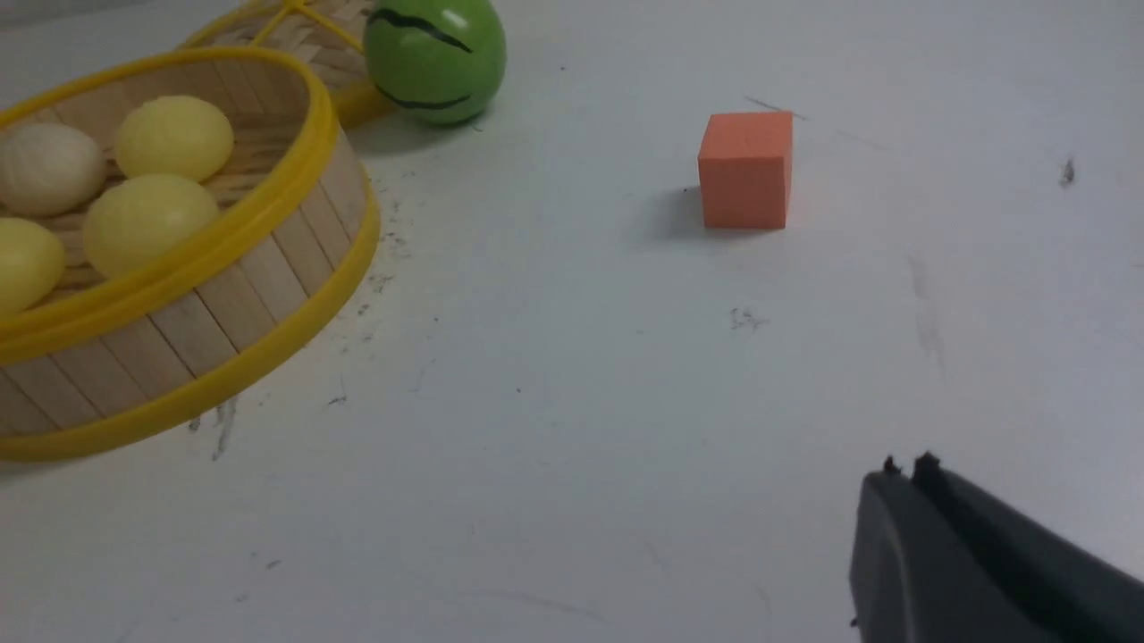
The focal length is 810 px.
[request] To move the steamer basket near x=140, y=346 away from the middle of the image, do I slide it right or left?
[reply] Left
[request] Is the steamer basket near x=140, y=346 most distant from the right or left edge of the photo?
[reply] Right
[request] Which way should the orange cube near x=748, y=139 slide to reach the farther side edge of the photo, left or right?
[reply] Left
